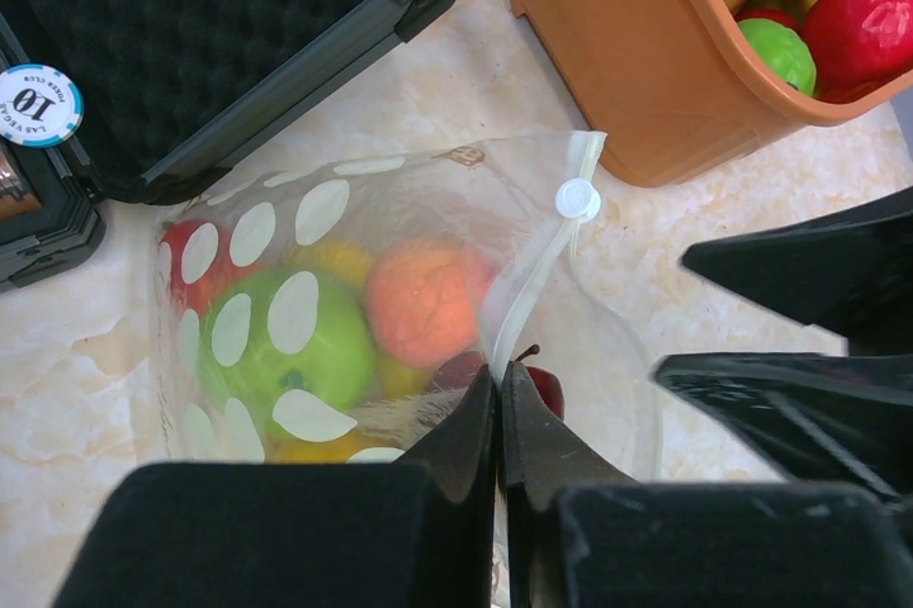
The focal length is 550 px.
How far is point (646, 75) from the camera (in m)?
0.36
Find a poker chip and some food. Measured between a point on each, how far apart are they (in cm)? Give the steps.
Poker chip: pixel (33, 101), depth ≈ 25.7 cm
Food: pixel (862, 34), depth ≈ 38.8 cm
Offset across the image ≈ 49.0 cm
Depth offset = 38.8 − 25.7 = 13.1 cm
Straight-line distance = √(offset across the image² + depth offset²) = √(49.0² + 13.1²) = 50.7 cm
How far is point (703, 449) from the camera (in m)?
0.43
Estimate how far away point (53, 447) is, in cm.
28.1
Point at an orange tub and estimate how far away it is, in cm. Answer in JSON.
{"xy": [675, 88], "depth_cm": 34.4}
